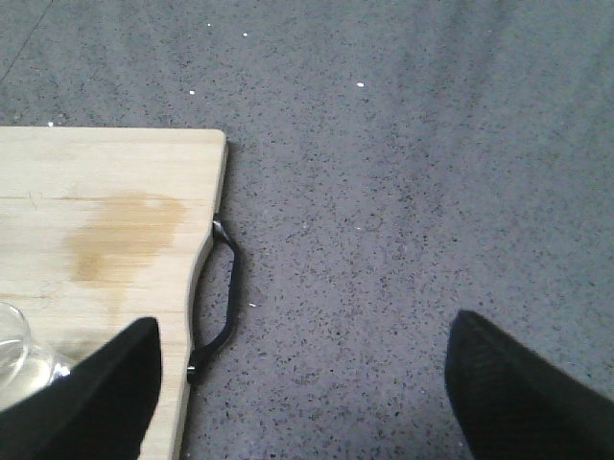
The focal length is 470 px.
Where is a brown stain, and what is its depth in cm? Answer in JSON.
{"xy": [130, 227], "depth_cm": 31.4}
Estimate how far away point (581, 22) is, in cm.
50.3
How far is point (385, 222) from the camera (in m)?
0.340
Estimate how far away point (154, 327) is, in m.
0.109
